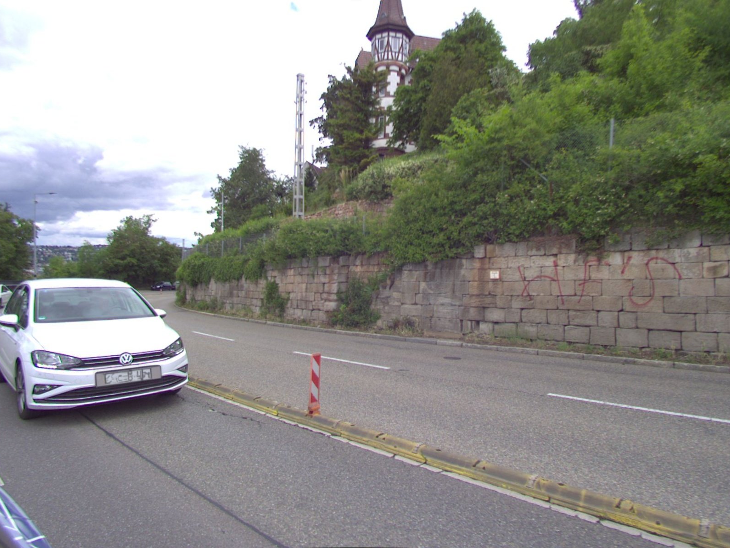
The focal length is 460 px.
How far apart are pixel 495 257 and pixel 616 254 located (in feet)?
8.22

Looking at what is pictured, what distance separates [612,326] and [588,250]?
1.52 metres

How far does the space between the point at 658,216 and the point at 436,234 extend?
5.02 m

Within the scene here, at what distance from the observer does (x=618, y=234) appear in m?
8.79

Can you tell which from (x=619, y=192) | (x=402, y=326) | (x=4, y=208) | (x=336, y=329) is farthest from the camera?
(x=4, y=208)

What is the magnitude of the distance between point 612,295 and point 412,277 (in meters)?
4.95

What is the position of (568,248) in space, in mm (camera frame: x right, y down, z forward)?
(4231, -520, 9538)

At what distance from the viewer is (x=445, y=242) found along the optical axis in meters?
11.6

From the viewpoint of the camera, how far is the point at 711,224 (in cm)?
800

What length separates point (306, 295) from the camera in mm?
15921

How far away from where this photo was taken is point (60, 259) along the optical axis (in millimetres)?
65329

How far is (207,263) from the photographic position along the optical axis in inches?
971

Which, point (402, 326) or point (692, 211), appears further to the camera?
point (402, 326)

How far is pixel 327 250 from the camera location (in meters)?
14.9

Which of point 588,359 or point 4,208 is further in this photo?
point 4,208

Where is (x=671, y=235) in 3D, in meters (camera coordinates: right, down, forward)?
(5.54, -0.68, 8.31)

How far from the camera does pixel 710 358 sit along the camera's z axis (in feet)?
25.6

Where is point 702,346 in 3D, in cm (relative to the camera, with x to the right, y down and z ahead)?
(589, 124, 803)

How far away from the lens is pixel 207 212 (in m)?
62.6

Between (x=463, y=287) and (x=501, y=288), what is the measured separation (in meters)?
1.02

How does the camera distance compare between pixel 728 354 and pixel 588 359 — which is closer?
pixel 728 354

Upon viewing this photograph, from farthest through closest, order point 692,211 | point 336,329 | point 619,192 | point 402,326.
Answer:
point 336,329 > point 402,326 > point 619,192 > point 692,211

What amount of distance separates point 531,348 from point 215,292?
18008mm
